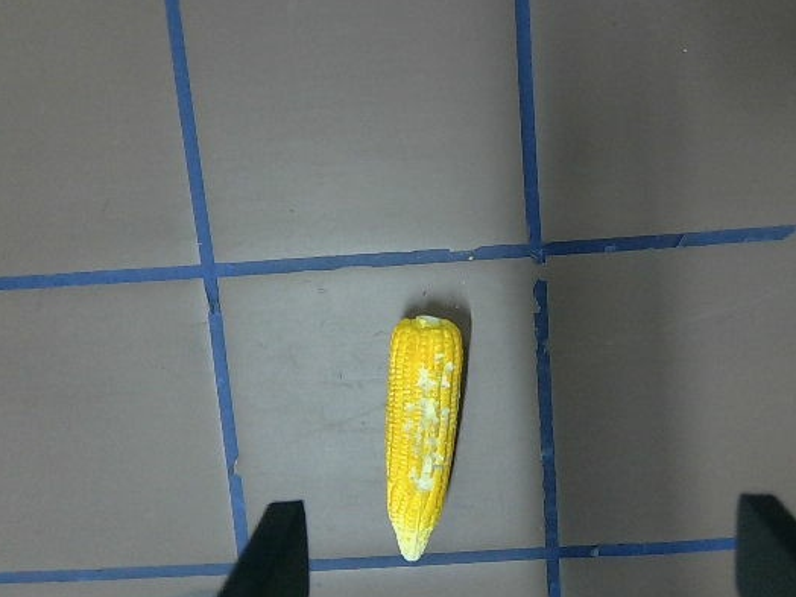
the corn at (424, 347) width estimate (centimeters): 5
